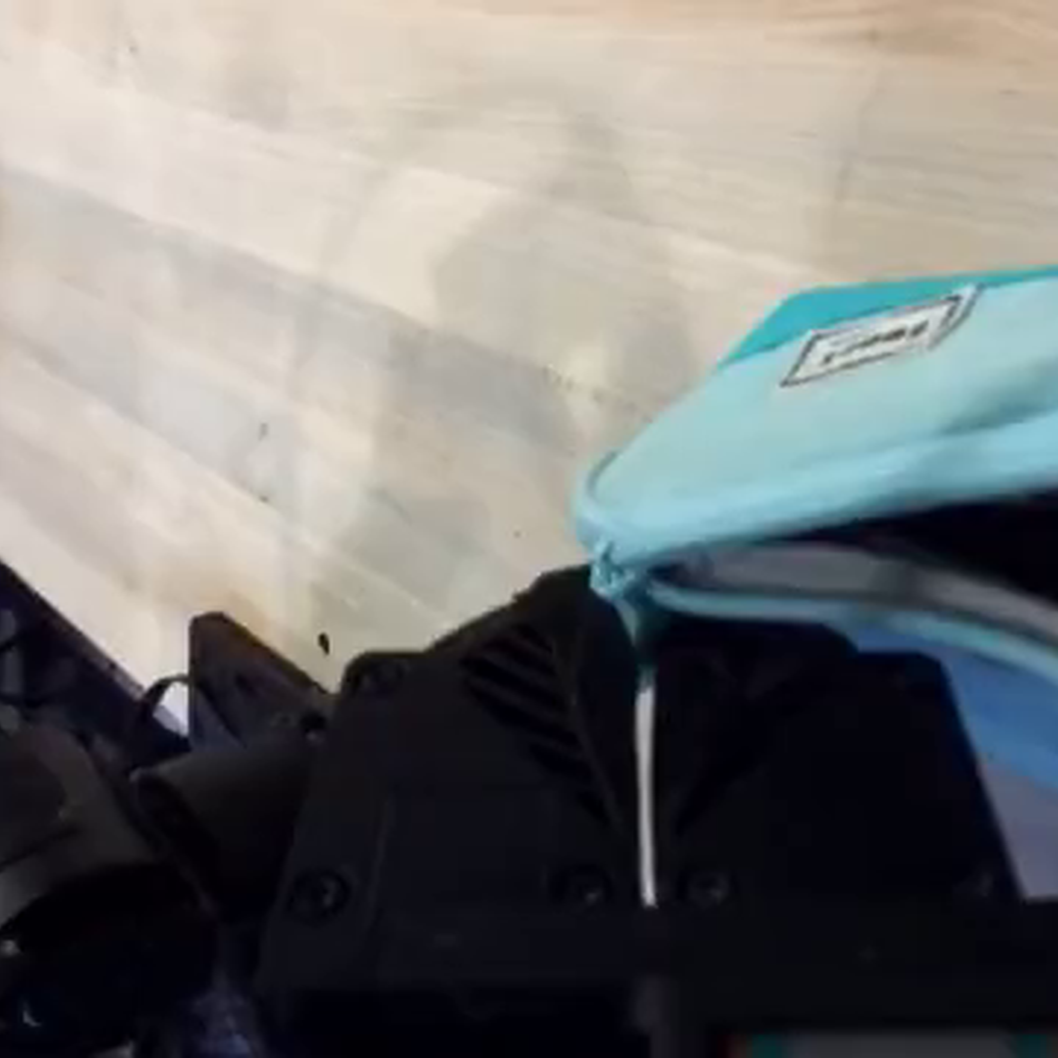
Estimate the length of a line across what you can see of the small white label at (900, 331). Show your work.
Actual size ≈ 3.0 cm
Edges: (797, 361), (964, 314)
Size in the image = √((964 − 797)² + (361 − 314)²) = 173 px
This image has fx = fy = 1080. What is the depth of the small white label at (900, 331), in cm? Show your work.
Distance from the camera = focal length × actual size ÷ size in the image = 1080 × 3.0 ÷ 173 = 18.7 cm
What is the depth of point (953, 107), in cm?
21.6
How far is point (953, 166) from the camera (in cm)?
21.8
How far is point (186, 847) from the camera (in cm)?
33.1
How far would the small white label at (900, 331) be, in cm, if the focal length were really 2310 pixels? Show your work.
Distance from the camera = focal length × actual size ÷ size in the image = 2310 × 3.0 ÷ 173 = 40.1 cm
